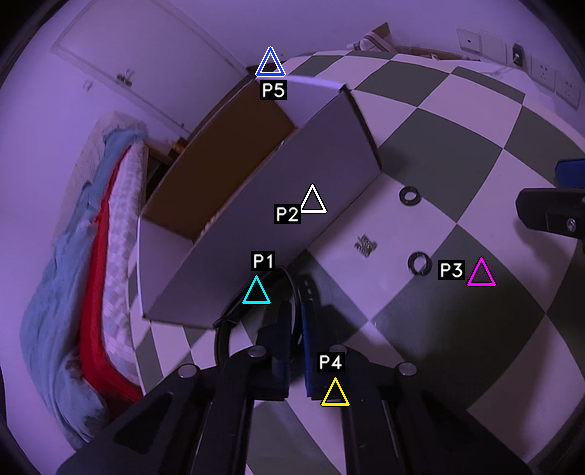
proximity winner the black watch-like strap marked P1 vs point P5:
The black watch-like strap marked P1
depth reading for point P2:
12.5cm
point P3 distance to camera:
8.8cm
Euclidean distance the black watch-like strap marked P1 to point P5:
195.9cm
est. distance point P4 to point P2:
9.8cm
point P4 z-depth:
6.5cm
